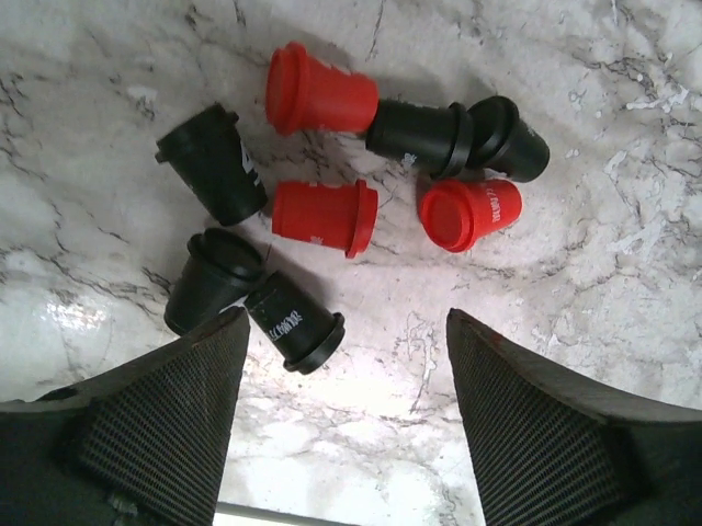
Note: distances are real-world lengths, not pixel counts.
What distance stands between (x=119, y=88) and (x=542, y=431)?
0.193m

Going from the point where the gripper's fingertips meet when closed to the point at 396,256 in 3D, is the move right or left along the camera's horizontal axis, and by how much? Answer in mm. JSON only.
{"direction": "right", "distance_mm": 30}

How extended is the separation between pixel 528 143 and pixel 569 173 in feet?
0.209

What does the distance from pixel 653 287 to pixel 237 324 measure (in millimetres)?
283

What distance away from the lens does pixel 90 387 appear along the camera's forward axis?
0.079 metres

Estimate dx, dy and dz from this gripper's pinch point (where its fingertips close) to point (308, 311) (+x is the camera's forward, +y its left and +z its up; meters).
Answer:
(0.041, 0.012, -0.003)

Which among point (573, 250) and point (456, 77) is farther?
point (573, 250)

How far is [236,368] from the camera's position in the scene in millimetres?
133

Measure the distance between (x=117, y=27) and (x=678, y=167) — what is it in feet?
1.046

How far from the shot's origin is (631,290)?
280 millimetres

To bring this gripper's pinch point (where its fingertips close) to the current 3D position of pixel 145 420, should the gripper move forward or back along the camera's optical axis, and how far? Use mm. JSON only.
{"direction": "back", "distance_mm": 75}

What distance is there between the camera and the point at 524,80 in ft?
0.743

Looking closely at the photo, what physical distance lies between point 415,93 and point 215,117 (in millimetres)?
101

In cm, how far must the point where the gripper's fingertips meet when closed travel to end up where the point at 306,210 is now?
5.3

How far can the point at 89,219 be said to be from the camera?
0.183 metres

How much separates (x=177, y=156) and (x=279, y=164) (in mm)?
51

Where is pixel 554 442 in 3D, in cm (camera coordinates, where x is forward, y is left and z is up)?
(7.2, -3.5, -3.0)

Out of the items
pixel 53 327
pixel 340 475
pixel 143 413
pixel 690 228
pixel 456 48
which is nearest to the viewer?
pixel 143 413

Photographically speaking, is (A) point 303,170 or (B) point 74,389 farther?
(A) point 303,170

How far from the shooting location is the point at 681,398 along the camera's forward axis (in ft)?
1.044

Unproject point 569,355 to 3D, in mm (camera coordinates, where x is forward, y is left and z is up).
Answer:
(277, -142, -59)

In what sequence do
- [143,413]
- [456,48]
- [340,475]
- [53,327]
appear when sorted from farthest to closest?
[340,475], [456,48], [53,327], [143,413]

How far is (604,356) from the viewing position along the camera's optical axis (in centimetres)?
28.6

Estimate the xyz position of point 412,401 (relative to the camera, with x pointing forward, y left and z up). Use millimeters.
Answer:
(250, -36, -80)

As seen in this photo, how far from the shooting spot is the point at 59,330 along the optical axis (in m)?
0.188

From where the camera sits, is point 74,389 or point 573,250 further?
point 573,250

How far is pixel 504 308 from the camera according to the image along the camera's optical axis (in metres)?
0.254
